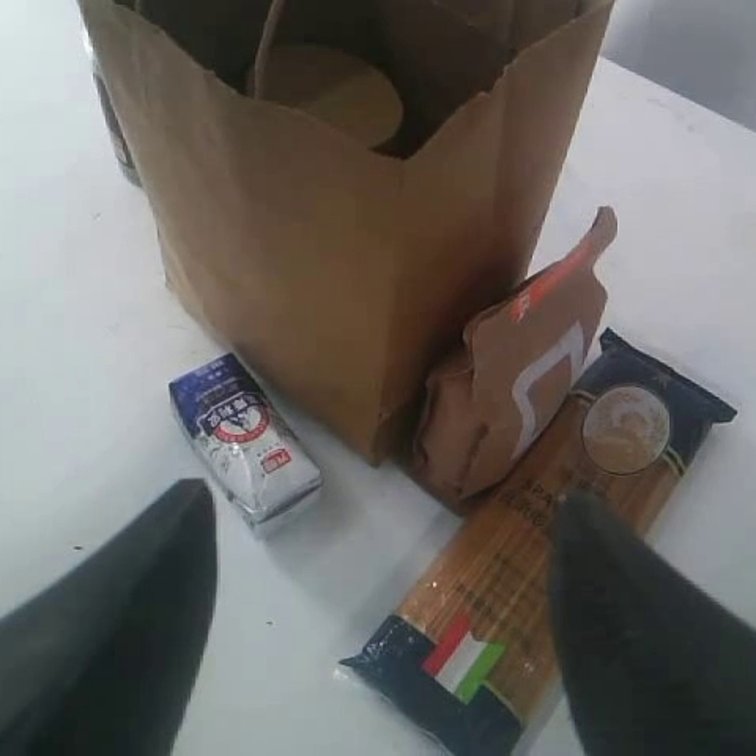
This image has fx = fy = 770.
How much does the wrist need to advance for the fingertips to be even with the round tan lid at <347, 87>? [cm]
The round tan lid at <347, 87>: 37.8cm.
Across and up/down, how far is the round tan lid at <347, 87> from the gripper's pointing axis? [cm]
You'd move 2.0cm to the left and 5.3cm up.
